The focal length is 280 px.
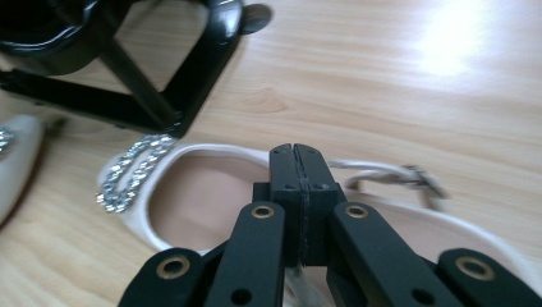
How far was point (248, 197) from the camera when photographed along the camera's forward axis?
18.9cm

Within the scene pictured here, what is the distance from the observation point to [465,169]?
0.169 metres

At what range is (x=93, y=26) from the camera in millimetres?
148

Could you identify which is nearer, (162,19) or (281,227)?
(281,227)

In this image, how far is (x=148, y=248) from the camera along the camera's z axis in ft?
0.625

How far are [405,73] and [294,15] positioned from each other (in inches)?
4.99

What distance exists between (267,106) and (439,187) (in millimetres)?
134

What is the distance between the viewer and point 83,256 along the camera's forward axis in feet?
0.653

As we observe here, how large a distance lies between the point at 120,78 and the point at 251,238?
0.541 ft

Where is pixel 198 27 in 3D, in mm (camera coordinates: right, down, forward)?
(-78, -138, 303)

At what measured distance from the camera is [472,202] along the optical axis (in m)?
0.159

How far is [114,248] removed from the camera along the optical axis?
0.645 feet

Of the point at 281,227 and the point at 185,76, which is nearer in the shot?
the point at 281,227

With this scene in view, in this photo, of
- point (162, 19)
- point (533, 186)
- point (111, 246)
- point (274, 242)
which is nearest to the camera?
point (274, 242)

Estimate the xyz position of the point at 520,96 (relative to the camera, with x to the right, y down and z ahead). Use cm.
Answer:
(16.6, -3.8, 18.3)

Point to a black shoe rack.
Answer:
(128, 96)

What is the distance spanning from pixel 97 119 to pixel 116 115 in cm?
3.4

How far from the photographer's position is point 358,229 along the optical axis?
0.214 ft
